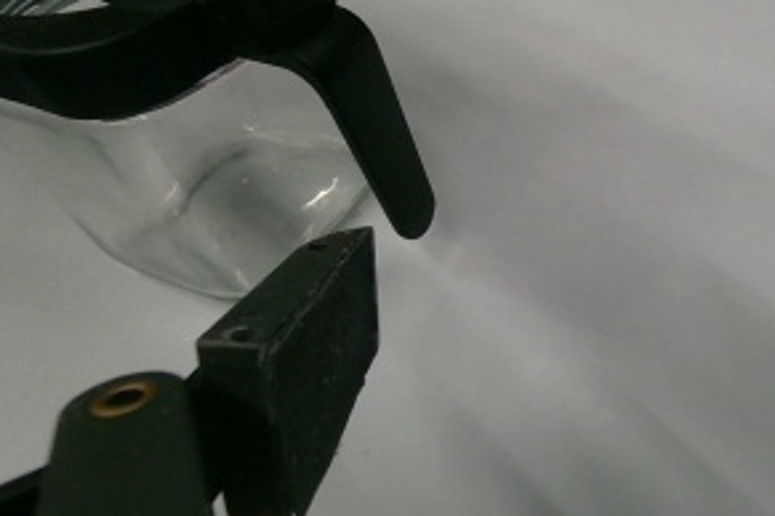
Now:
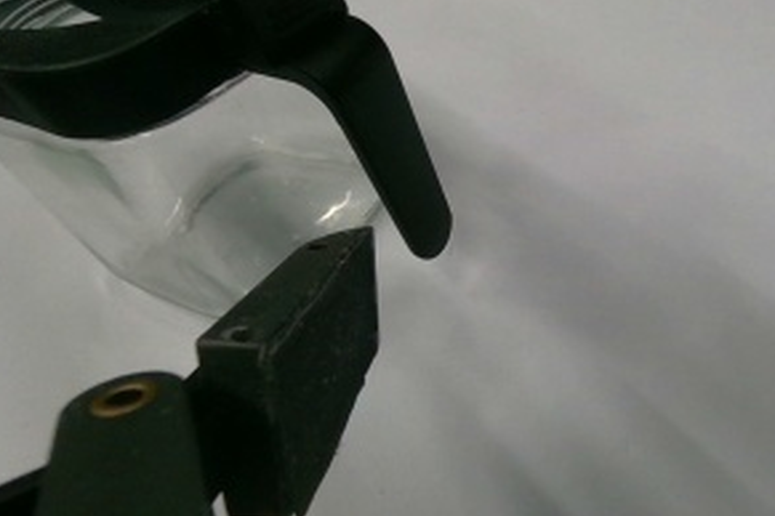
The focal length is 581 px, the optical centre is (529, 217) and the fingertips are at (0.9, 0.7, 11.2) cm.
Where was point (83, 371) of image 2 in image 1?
[79, 350]
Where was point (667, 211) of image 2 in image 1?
[651, 199]
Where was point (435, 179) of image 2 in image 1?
[420, 166]
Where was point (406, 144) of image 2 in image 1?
[393, 133]
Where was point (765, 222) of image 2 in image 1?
[754, 213]
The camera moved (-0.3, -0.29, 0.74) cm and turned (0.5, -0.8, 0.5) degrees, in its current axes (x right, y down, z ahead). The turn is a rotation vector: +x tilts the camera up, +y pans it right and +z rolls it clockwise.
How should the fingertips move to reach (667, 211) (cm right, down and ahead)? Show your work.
Match in image 1: (651, 199)
Lens distortion: small
Without the rotation = (651, 199) rotated by (-0.5, 0.8, -0.5) degrees = (659, 203)
Disparity in x = 659 - 667 = -8 px, too small to triangulate
Depth ≈ 17.3 cm
Right of the camera = (x - centre x) · depth / focal length = (667 - 529) · 17.3 / 581 = 4.1 cm
Down from the camera = (y - centre y) · depth / focal length = (211 - 217) · 17.3 / 581 = -0.2 cm
From the fingertips = (right, down, depth) - fingertips = (4.1, -0.2, 17.3) - (0.9, 0.7, 11.2) = (3.2, -0.9, 6.1) cm
Between the fingers? no
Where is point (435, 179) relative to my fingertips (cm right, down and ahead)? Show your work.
Match in image 1: (420, 166)
Lens distortion: small
Without the rotation = (420, 166) rotated by (-0.5, 0.8, -0.5) degrees = (428, 172)
Disparity in x = 428 - 435 = -7 px, too small to triangulate
Depth ≈ 13.4 cm
Right of the camera = (x - centre x) · depth / focal length = (435 - 529) · 13.4 / 581 = -2.2 cm
Down from the camera = (y - centre y) · depth / focal length = (179 - 217) · 13.4 / 581 = -0.9 cm
From the fingertips = (right, down, depth) - fingertips = (-2.2, -0.9, 13.4) - (0.9, 0.7, 11.2) = (-3.1, -1.6, 2.2) cm
Between the fingers? no
